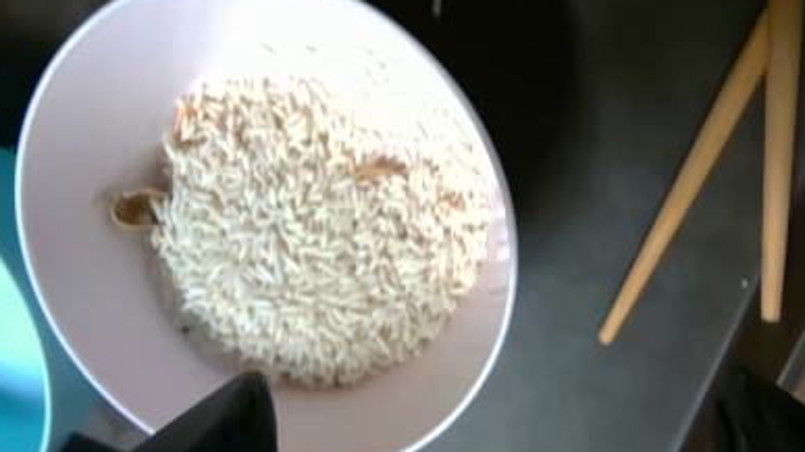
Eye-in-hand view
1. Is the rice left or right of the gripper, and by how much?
4.3 cm to the left.
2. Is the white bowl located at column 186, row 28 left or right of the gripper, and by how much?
7.0 cm to the left.
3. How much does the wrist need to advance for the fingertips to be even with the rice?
9.0 cm ahead.
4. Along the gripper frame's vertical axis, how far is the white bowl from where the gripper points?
Roughly 3.8 cm up.
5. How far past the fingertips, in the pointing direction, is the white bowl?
8.6 cm along the approach axis.
